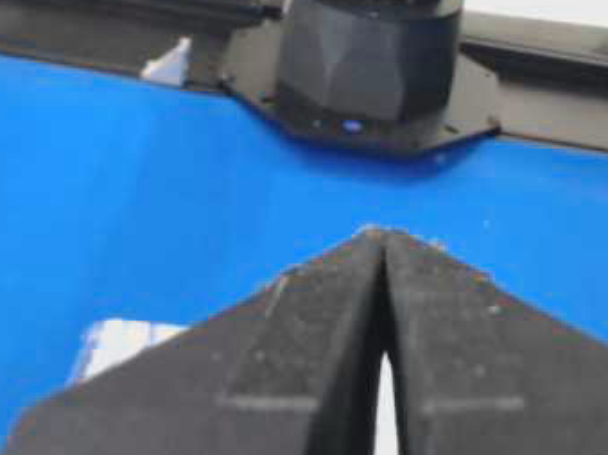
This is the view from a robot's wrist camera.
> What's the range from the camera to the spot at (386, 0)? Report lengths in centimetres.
It's roughly 76.1 centimetres from the lens.
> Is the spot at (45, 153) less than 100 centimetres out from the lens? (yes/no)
Yes
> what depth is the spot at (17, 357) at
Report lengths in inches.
The depth is 22.8 inches.
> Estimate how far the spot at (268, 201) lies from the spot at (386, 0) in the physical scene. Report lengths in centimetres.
They're about 15.7 centimetres apart.
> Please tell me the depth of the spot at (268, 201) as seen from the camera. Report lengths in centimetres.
Close to 72.6 centimetres.
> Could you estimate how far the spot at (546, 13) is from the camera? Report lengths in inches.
43.3 inches or so.
